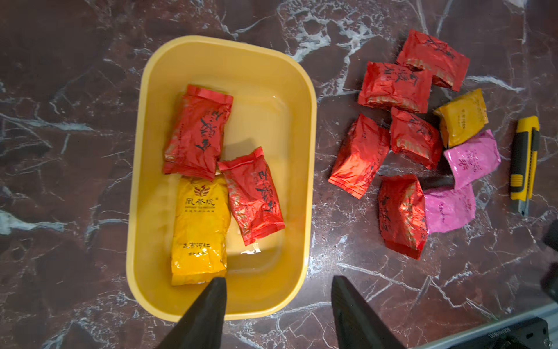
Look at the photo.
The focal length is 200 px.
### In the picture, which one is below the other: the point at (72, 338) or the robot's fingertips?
the point at (72, 338)

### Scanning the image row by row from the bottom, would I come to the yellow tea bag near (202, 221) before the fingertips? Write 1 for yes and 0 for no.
0

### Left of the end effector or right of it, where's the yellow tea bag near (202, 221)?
left

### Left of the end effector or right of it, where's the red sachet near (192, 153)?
left

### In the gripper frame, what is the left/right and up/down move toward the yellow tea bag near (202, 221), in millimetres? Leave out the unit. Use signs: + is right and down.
-79, 45

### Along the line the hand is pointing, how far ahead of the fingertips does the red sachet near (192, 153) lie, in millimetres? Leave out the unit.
135

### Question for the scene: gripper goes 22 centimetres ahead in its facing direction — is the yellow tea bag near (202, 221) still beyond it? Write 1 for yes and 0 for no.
0

